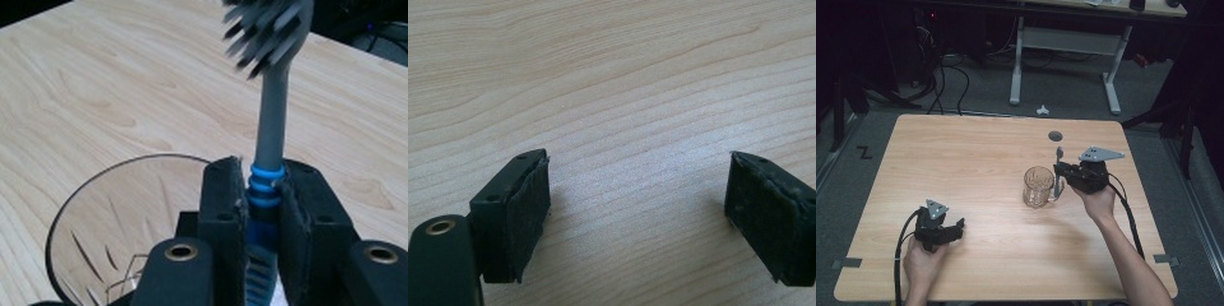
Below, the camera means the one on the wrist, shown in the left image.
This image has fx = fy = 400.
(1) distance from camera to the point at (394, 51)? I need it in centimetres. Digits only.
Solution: 166.7
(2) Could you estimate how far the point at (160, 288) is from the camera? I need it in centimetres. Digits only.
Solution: 6.2
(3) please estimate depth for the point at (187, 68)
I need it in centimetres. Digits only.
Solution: 41.8
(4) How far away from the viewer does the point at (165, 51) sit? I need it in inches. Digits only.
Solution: 17.6
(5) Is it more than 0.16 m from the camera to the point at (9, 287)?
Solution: yes
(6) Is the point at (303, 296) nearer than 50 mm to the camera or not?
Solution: no
